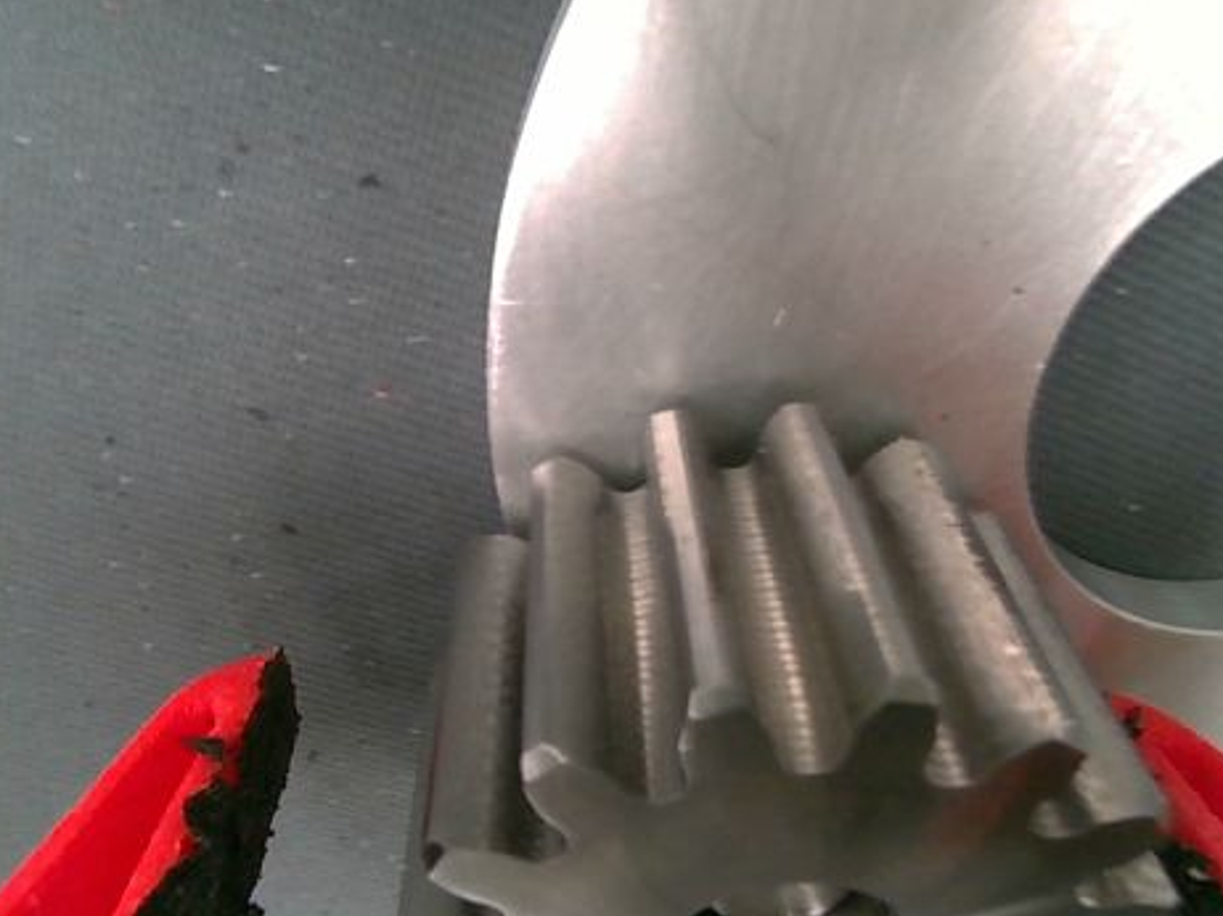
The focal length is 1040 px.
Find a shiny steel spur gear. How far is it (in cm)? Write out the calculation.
Pixel: (787, 811)
Edges: (435, 746), (1129, 746)
Size in the image = 1129 - 435 = 694 px
Physical size ≈ 4.7 cm
Distance from the camera = focal length · physical size / size in the image = 1040 · 4.7 / 694 = 7.0 cm
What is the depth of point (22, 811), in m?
0.117
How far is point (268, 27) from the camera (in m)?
0.073
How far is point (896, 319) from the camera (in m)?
0.083
